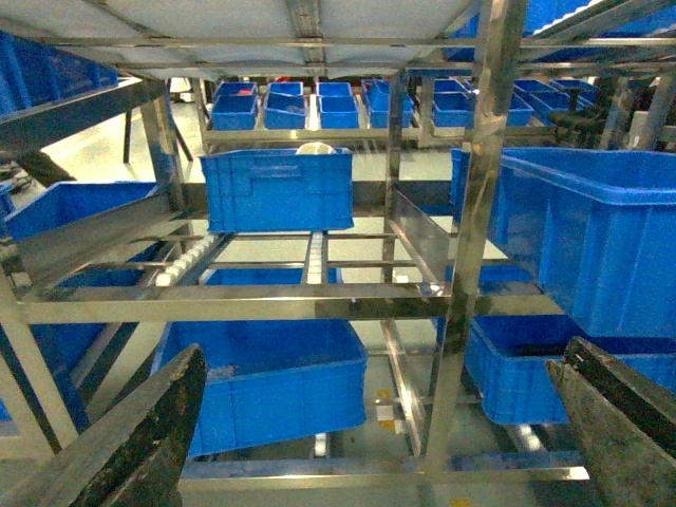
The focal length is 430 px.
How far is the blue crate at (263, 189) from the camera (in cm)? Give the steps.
Real span ≈ 29.6 cm
Edge pixels: (207, 191), (350, 188)
Span in pixels = √((350 − 207)² + (191 − 188)²) = 143 px
Depth = focal length × real span ÷ span in pixels = 430 × 29.6 ÷ 143 = 89.0 cm
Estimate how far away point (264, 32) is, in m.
0.638
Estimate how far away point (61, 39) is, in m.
0.688
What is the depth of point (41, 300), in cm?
60.7
